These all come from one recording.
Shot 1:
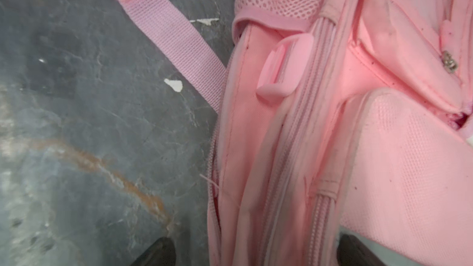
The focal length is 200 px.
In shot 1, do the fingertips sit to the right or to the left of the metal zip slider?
Left
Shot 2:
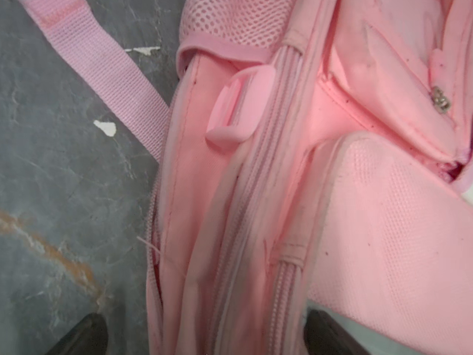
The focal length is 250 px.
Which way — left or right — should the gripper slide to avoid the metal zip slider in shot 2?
Left
